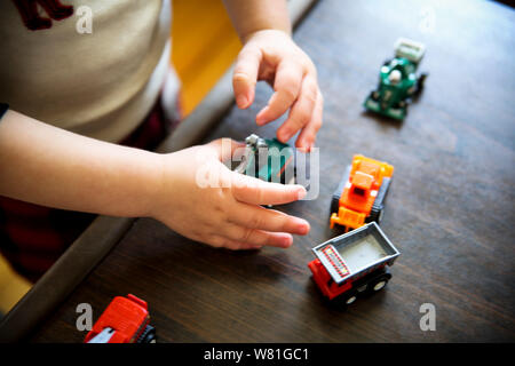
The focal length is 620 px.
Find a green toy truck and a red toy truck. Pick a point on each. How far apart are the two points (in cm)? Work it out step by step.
Green toy truck: at (398, 80), depth: about 52.8 cm
Red toy truck: at (354, 263), depth: about 43.8 cm
Gap in the image plane: about 15.3 cm
Depth gap = 52.8 - 43.8 = 9.0 cm
Total distance = sqrt(gap in the image plane^2 + depth gap^2) = sqrt(15.3^2 + 9.0^2) = 17.8 cm
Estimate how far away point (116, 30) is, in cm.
50.9
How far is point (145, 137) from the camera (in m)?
0.627
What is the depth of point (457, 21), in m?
0.604
